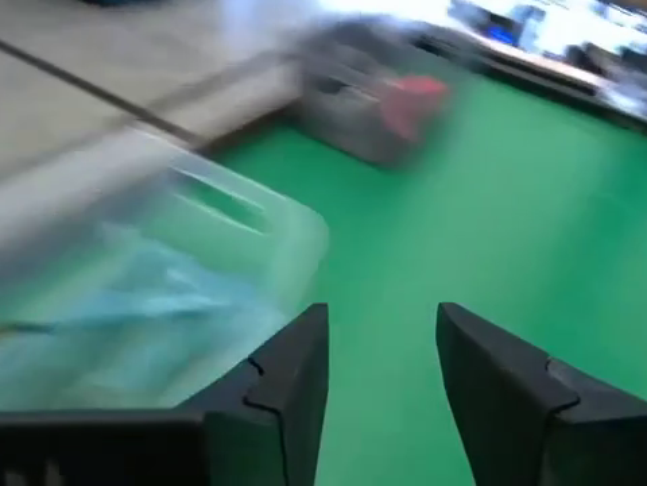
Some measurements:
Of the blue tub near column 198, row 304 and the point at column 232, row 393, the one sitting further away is the blue tub near column 198, row 304.
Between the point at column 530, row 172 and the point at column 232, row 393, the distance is eighteen inches.
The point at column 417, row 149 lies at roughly sixteen inches from the camera.
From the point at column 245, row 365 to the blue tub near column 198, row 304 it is eight inches.
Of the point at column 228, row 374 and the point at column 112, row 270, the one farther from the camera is the point at column 112, row 270.
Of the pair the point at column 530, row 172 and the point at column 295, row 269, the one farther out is the point at column 530, row 172.
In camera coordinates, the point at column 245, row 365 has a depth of three inches.
